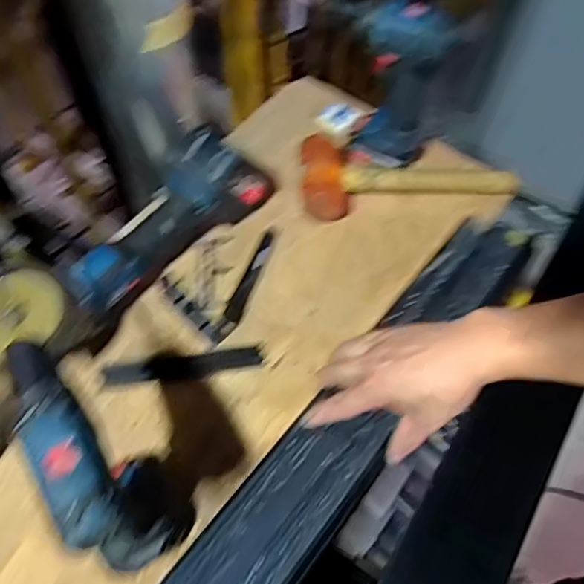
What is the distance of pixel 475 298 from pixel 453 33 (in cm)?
28.7

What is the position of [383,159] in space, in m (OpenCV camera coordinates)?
(0.122, -0.178, 0.750)

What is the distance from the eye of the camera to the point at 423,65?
0.643 metres

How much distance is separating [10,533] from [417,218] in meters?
0.566

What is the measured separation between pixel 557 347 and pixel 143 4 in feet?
1.728

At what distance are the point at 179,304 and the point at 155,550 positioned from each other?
0.268 m

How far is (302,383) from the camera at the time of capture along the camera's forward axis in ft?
1.979

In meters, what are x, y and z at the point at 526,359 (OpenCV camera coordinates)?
(0.182, 0.053, 0.434)

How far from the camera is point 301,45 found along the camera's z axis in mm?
1563

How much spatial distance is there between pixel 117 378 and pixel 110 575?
0.612ft

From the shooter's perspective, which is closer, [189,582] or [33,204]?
[189,582]

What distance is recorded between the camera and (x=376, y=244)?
2.328 feet

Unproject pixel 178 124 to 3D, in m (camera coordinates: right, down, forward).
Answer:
(-0.144, -0.212, 0.709)

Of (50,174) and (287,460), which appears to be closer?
(287,460)

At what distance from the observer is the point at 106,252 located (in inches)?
23.33

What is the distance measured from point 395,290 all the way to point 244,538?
0.336m

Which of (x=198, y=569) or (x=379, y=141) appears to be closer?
(x=198, y=569)

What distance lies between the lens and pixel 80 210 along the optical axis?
1484mm

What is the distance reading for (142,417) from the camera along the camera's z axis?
571 millimetres

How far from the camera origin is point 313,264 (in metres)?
0.687

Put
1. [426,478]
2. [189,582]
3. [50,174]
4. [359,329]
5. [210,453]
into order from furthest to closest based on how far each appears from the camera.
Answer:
[50,174] → [426,478] → [359,329] → [210,453] → [189,582]

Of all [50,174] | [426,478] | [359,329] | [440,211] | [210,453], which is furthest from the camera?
[50,174]

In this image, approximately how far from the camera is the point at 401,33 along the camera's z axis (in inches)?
24.23
